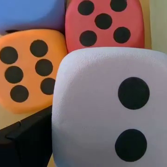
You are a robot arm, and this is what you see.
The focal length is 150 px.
tool-frame move to the light pink die at (123, 107)	right by 0mm, up by 15mm and back by 22mm
